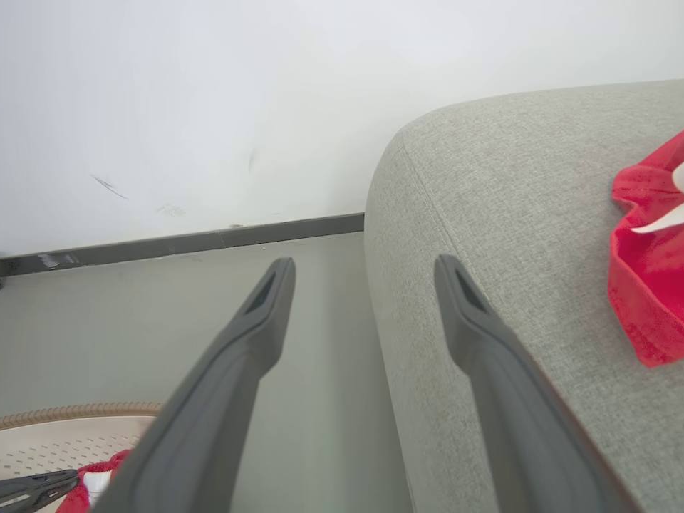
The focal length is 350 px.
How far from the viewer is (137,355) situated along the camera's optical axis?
588 mm

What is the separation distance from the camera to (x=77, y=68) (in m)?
0.533

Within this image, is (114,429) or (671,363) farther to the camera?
(114,429)

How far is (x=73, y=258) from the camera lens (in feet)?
2.465

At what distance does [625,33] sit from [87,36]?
81.6cm

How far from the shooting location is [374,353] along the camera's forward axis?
567 millimetres

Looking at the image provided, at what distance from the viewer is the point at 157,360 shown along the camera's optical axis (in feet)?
1.907

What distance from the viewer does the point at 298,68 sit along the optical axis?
56.3cm

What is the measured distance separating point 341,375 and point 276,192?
0.375 meters

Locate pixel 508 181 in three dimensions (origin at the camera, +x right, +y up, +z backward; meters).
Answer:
(0.111, 0.050, -0.234)

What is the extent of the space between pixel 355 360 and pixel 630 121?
449 millimetres

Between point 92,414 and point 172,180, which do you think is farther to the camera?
point 172,180

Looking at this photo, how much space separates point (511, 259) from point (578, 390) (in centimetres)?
7.7

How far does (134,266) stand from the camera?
75.8 cm

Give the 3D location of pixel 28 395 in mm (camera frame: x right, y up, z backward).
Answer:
(-513, -226, -541)

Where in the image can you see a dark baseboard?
(174, 246)

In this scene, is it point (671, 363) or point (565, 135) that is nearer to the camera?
point (671, 363)

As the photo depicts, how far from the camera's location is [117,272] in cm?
74.4
